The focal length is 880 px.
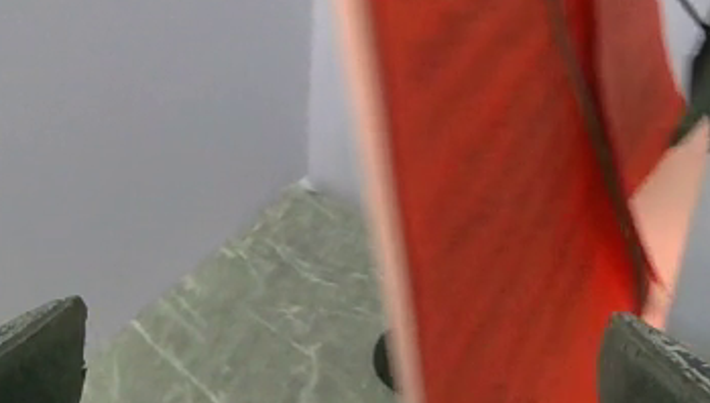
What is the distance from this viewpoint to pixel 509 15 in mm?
257

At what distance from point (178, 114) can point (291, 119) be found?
0.24 meters

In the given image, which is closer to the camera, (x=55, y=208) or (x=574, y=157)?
(x=574, y=157)

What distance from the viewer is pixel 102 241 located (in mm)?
919

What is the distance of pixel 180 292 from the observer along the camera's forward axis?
41.21 inches

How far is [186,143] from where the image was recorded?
0.98 m

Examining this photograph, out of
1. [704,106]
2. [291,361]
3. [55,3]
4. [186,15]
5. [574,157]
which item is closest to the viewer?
[704,106]

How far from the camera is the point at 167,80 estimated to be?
916mm

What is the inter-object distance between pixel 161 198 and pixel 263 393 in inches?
9.60

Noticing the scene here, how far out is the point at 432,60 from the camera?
209 millimetres

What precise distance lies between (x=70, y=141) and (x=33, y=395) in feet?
2.42

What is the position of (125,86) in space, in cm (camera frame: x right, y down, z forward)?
(-22.4, -11.2, 86.6)

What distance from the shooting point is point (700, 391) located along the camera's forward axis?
0.10m

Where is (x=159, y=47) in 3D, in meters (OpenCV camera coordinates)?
(-0.196, -0.154, 0.891)

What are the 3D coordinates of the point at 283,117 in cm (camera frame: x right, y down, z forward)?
(-9.2, -11.0, 115.5)

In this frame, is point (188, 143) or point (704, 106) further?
point (188, 143)

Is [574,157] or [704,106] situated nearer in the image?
[704,106]

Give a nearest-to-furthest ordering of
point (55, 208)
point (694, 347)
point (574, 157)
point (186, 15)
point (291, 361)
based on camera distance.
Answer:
point (574, 157) < point (55, 208) < point (186, 15) < point (291, 361) < point (694, 347)

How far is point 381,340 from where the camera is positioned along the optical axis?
38.69 inches

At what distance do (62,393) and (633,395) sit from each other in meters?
0.09

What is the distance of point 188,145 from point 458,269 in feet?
2.59

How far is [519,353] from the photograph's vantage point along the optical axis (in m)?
0.28

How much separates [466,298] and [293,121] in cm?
95.6
